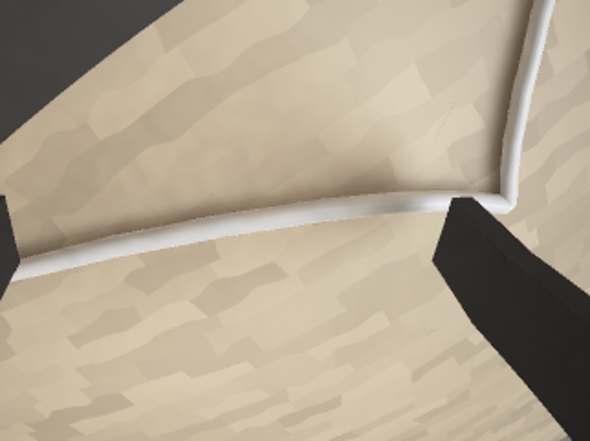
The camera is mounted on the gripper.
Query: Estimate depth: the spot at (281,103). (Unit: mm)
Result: I'd estimate 105 mm.
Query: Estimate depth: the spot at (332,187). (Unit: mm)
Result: I'd estimate 121 mm.
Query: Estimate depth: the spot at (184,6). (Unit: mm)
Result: I'd estimate 88 mm.
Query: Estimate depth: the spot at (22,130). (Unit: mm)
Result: I'd estimate 94 mm.
